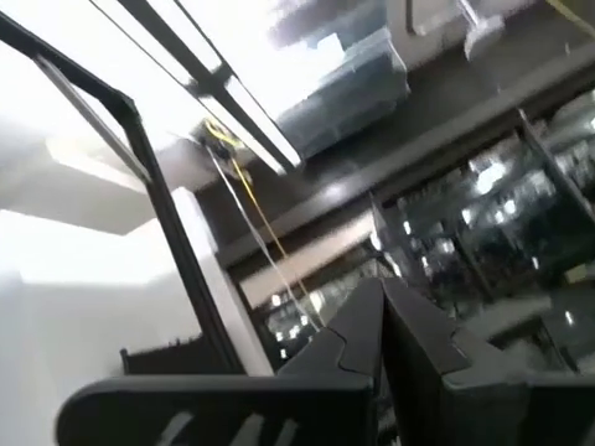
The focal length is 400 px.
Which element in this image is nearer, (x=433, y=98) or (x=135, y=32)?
(x=135, y=32)

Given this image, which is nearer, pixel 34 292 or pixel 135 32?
pixel 135 32

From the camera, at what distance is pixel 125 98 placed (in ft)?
3.348

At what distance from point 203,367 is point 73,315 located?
3.586 feet

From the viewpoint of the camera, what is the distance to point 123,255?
12.863ft

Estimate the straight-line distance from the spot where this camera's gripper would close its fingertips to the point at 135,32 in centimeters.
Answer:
154.1

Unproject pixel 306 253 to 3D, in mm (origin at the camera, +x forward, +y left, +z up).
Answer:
(3954, -104, -298)

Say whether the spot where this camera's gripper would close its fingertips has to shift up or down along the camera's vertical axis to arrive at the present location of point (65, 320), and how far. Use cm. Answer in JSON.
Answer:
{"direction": "down", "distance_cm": 72.2}

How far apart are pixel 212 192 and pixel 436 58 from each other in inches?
102.36

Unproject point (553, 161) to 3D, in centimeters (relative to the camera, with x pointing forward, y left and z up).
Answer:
(343.6, -236.1, 56.8)

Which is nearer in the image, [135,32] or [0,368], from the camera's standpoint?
[135,32]

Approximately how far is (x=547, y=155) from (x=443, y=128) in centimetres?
99.5

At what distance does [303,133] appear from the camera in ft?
11.569

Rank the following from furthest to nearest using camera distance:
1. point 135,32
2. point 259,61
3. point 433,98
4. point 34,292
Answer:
point 433,98
point 34,292
point 259,61
point 135,32

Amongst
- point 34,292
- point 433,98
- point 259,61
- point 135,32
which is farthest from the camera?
point 433,98

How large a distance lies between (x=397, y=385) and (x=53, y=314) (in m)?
3.677

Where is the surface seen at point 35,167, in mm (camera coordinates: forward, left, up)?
(2672, 1613, 342)

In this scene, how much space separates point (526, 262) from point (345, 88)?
7.411 feet

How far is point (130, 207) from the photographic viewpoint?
141.64 inches

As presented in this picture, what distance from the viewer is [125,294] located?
3.726m

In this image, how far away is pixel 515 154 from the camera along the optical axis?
3615 millimetres

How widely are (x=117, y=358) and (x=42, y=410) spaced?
0.592 m

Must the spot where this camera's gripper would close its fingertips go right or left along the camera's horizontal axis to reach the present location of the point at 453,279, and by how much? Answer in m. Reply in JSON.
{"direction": "right", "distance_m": 1.450}

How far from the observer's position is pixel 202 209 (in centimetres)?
428.8

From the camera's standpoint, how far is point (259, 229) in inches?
159.35

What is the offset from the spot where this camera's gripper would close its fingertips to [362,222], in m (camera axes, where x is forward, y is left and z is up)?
(3.717, -0.613, 0.025)

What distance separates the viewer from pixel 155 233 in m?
4.278
